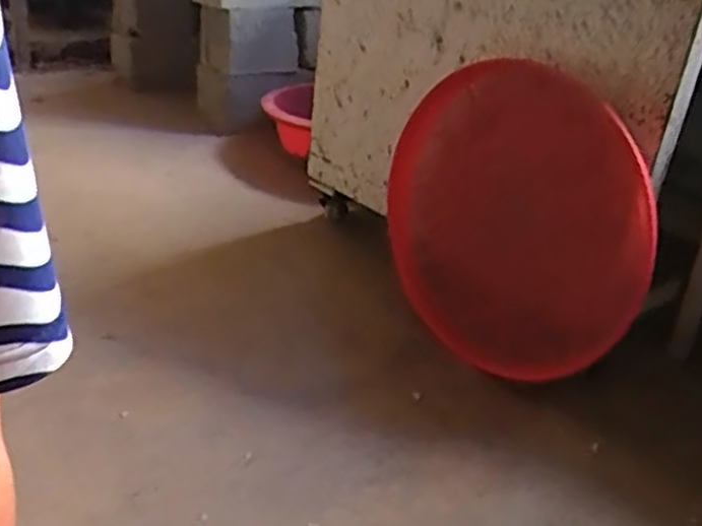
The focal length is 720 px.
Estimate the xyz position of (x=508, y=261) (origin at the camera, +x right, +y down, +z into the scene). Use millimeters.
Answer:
(273, -3, 1257)

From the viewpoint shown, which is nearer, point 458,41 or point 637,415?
point 458,41

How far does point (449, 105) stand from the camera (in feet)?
4.175

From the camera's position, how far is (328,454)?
39.12 inches

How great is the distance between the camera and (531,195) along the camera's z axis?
1.162 meters

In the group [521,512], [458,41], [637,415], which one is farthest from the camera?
[637,415]

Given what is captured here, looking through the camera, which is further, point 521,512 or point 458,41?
point 458,41

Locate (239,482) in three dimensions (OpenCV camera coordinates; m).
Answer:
(-0.148, 0.291, 0.950)

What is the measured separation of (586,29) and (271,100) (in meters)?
1.056

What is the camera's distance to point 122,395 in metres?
1.059

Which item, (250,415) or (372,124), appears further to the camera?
(372,124)

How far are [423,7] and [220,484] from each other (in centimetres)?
87.0

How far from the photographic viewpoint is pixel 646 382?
1.369 metres

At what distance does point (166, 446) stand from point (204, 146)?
1.400 meters

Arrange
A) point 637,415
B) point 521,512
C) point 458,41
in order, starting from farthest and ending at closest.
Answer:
1. point 637,415
2. point 458,41
3. point 521,512

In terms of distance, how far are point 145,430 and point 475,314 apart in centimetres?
63.1

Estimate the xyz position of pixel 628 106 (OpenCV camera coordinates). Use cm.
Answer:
(37.6, -21.3, 98.6)

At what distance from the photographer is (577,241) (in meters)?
1.139

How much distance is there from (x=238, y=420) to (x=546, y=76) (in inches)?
26.58

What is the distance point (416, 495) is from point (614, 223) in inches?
19.19

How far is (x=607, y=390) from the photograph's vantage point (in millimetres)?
1407

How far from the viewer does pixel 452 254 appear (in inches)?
52.40

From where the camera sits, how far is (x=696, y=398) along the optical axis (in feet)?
4.357
